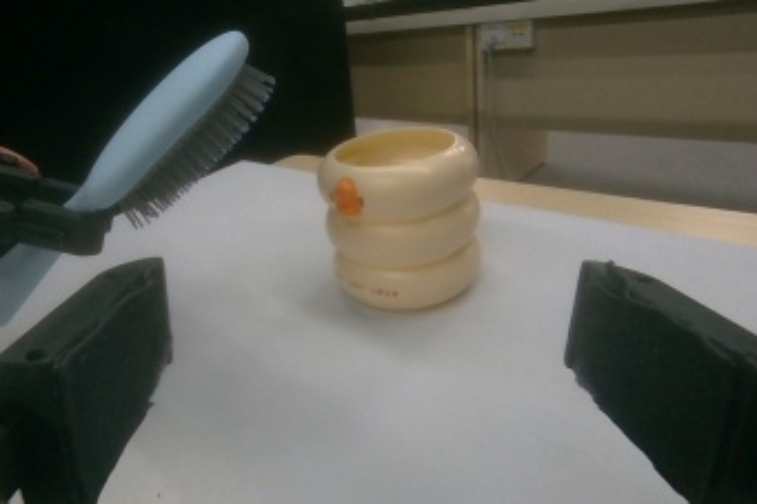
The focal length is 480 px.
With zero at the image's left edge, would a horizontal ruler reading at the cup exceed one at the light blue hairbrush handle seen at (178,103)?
Yes

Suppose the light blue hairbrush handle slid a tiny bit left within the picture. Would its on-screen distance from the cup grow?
Yes

